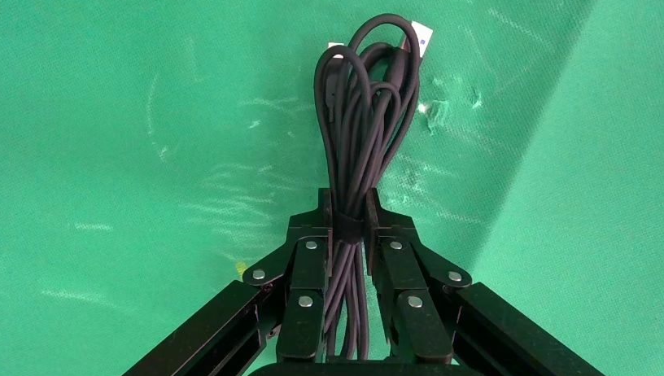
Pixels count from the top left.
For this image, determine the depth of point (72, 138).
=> around 172 millimetres
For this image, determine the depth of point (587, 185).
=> around 179 millimetres
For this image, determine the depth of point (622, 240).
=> around 185 millimetres
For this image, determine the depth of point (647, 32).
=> around 167 millimetres
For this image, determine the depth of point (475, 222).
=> around 182 millimetres
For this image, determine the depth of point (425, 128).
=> around 173 millimetres
